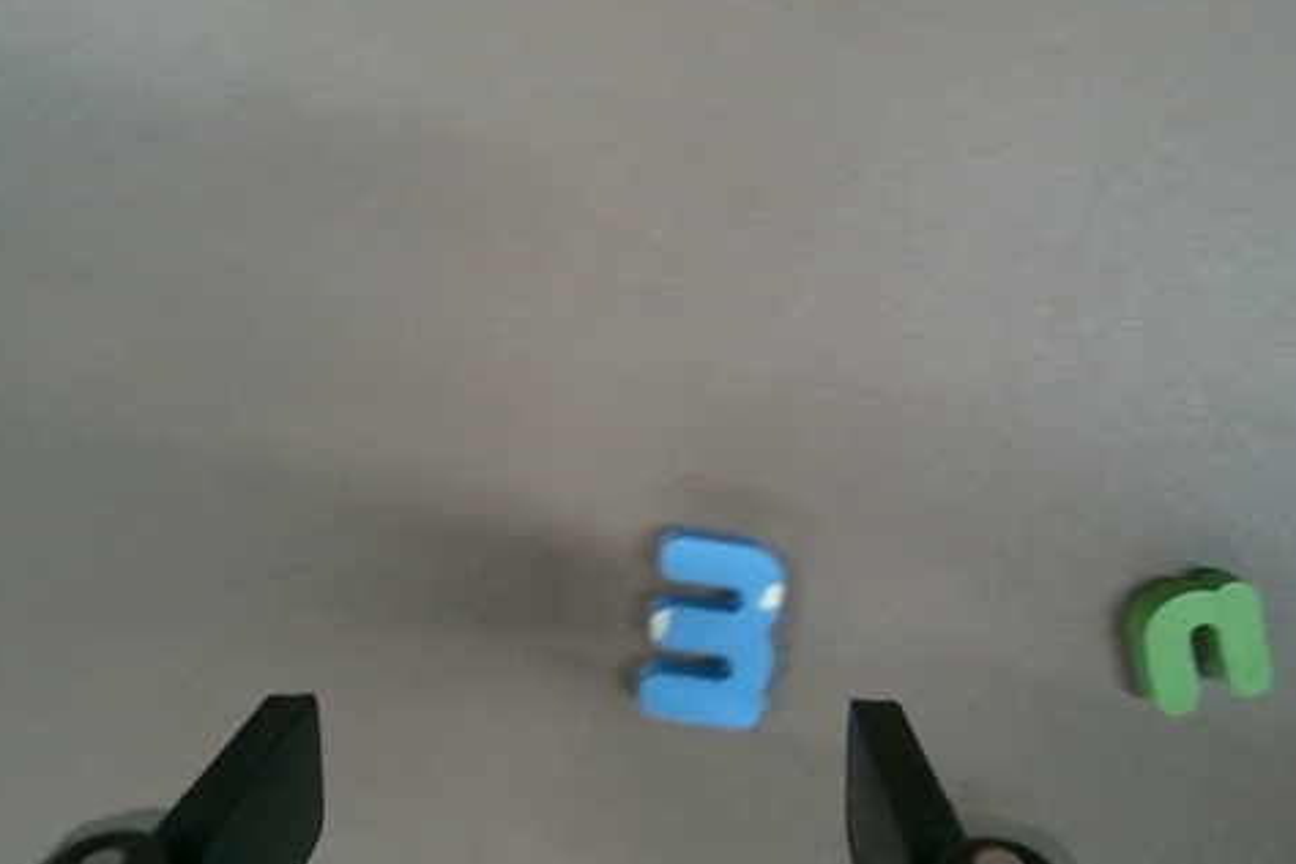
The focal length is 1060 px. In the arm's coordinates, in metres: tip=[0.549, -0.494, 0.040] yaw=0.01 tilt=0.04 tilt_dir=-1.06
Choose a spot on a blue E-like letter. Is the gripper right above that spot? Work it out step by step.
Blue E-like letter: pixel (714, 632)
Spot straight below the gripper: (592, 660)
Offset right in the picture ≈ 0.023 m
Offset up in the picture ≈ 0.008 m
Picture right, in the arm's axes = (cos(yaw), sin(yaw)) = (cos(0.01), sin(0.01)) = (1.000, 0.010)
Picture up, in the arm's axes = (-sin(yaw), cos(yaw)) = (-0.010, 1.000)
Move = offset right × picture right + offset up × picture up = 0.023 × (1.000, 0.010) + 0.008 × (-0.010, 1.000) = (0.023, 0.008) m
Target = tip + move = (0.549, -0.494) + (0.023, 0.008) = (0.572, -0.486) m
Length of the move = √(0.023² + 0.008²) = 0.024 m
Lined up (within 0.02 m)? 0.024 ≥ 0.02, so no
